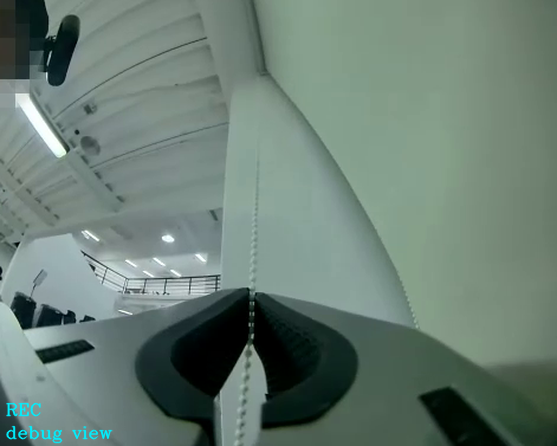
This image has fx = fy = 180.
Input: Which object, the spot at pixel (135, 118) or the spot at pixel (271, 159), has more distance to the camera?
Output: the spot at pixel (135, 118)
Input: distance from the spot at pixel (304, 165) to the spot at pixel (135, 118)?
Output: 61.2 inches
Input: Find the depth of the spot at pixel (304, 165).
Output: 13.1 inches
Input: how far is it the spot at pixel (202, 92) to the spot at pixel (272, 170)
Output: 47.6 inches
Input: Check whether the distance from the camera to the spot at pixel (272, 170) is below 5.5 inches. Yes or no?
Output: no
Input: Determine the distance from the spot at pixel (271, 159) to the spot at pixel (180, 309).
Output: 13.1 inches
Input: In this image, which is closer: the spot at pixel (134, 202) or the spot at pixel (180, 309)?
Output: the spot at pixel (180, 309)
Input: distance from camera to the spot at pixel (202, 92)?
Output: 40.2 inches
